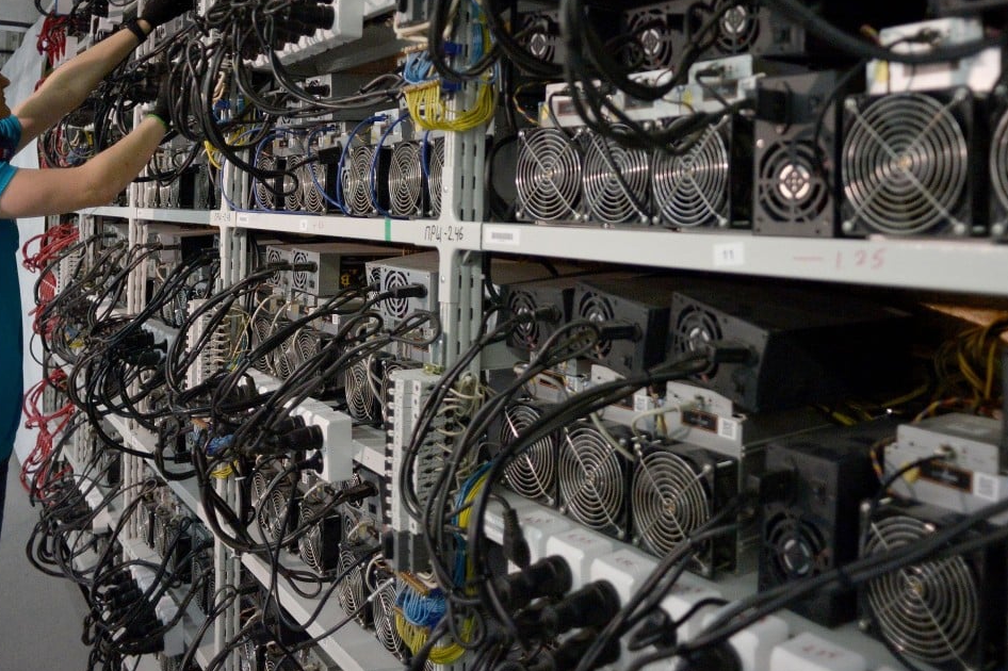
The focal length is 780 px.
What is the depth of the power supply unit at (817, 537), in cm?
81.7
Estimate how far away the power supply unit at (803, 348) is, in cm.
90.6
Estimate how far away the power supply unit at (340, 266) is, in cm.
168.7
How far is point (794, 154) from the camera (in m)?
0.745
